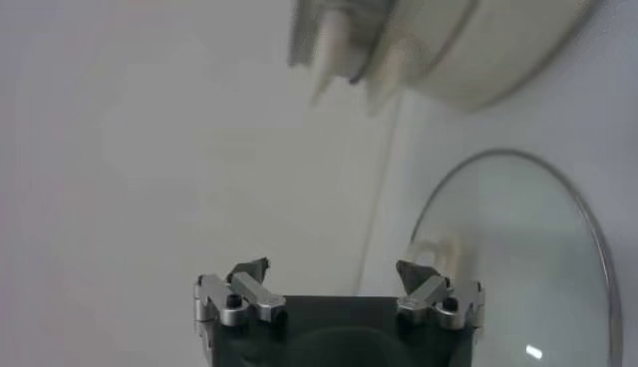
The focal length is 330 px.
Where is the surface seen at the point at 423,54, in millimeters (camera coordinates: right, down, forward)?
(86, -109, 272)

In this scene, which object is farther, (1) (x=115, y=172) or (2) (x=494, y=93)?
(1) (x=115, y=172)

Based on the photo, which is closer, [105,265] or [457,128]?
[457,128]

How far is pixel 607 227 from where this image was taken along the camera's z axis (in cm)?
21.1

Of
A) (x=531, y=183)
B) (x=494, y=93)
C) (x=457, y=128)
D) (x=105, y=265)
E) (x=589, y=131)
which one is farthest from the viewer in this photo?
(x=105, y=265)

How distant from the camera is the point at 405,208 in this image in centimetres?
51.2

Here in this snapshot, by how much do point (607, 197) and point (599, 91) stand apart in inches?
3.14

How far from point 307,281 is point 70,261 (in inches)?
17.24

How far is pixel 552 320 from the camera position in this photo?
0.234m

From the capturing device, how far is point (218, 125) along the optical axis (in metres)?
0.627

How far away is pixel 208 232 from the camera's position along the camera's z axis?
619 mm

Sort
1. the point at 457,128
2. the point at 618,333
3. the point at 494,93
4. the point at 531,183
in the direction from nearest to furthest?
the point at 618,333
the point at 531,183
the point at 494,93
the point at 457,128

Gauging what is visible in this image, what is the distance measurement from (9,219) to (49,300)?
0.163 m

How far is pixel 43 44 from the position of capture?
1.959ft

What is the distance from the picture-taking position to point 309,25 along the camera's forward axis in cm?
26.4

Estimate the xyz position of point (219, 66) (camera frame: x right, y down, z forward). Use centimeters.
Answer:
(-19.5, -22.8, 63.0)

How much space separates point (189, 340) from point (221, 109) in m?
0.439

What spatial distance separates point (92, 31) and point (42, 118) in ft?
0.605

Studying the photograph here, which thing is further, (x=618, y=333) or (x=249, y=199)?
(x=249, y=199)

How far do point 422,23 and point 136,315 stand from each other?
2.160 feet

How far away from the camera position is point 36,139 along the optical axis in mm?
595

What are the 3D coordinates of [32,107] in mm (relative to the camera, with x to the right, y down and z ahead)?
(-529, -142, 595)

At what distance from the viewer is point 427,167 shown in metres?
0.470
